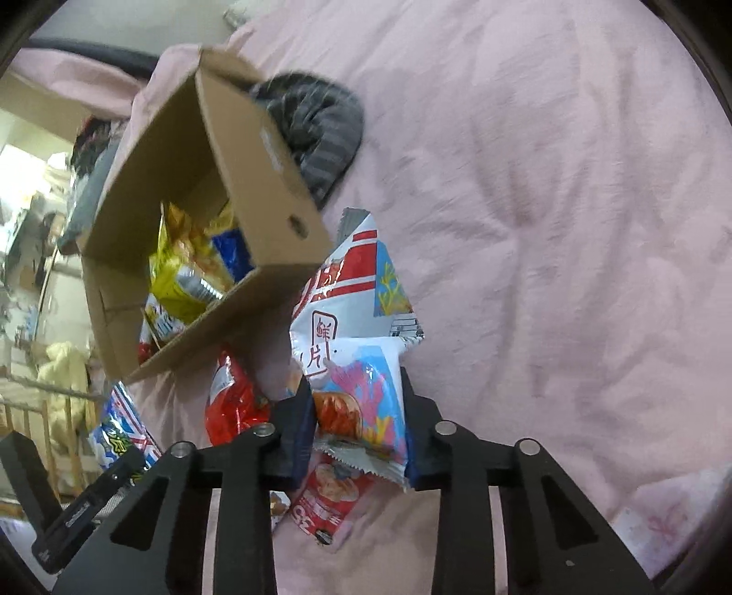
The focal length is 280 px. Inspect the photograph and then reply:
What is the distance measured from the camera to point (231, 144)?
0.468 ft

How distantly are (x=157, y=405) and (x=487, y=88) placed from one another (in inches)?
20.04

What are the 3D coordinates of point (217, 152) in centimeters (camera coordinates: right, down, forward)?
(-7.7, -8.5, 12.8)

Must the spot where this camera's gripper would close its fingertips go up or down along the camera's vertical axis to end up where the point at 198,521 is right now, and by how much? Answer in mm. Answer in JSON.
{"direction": "down", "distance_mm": 21}

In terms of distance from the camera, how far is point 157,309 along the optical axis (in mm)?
220

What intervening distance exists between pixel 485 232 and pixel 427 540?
19.7cm

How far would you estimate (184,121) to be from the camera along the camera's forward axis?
0.17 m

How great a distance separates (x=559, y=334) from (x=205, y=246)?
0.764ft

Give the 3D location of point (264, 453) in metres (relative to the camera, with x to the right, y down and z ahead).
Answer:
(-0.026, 0.042, 0.069)

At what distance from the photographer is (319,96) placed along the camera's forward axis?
21.6cm

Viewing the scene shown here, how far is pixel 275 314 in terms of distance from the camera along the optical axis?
228mm

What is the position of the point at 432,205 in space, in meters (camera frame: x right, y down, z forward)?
(0.053, -0.068, 0.180)

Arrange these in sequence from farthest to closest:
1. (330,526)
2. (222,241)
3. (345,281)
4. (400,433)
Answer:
(222,241) → (330,526) → (345,281) → (400,433)

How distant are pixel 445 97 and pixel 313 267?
18.7cm

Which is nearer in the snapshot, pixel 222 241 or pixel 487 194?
pixel 487 194

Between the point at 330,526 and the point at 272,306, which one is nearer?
the point at 330,526

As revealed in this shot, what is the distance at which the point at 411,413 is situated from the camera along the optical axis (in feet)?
0.28

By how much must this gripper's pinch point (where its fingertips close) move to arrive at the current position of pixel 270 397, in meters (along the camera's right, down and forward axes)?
(-0.069, 0.039, 0.082)

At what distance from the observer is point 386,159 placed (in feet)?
0.68

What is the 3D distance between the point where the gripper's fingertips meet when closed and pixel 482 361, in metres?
0.07

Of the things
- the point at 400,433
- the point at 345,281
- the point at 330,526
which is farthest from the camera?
the point at 330,526

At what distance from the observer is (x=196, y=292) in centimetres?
15.8

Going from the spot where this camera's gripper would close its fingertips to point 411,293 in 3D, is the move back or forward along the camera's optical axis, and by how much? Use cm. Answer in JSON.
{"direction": "forward", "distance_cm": 4.6}

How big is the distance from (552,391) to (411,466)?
10.3 cm

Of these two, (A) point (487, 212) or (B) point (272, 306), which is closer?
(A) point (487, 212)

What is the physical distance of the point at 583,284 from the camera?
11.7cm

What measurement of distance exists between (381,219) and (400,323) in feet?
0.38
